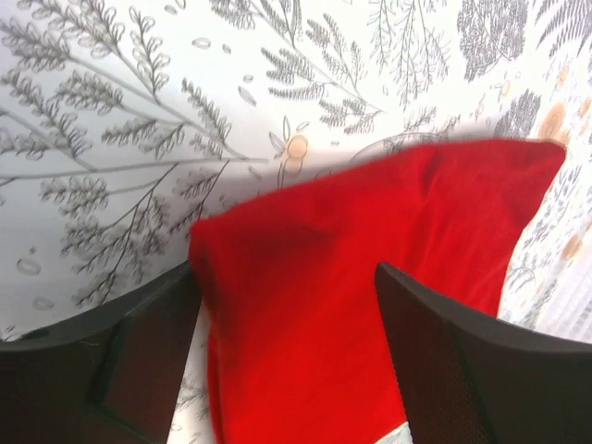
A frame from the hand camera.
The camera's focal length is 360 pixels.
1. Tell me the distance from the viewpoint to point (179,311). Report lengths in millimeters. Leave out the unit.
123
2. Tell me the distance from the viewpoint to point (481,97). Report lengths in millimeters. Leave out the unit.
219
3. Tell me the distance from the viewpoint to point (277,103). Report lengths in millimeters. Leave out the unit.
142
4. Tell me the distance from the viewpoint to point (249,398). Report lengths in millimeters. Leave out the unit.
170
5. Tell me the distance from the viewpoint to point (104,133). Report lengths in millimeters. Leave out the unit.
112
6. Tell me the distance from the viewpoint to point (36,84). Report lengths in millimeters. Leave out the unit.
98
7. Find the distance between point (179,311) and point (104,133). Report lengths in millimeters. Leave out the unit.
62
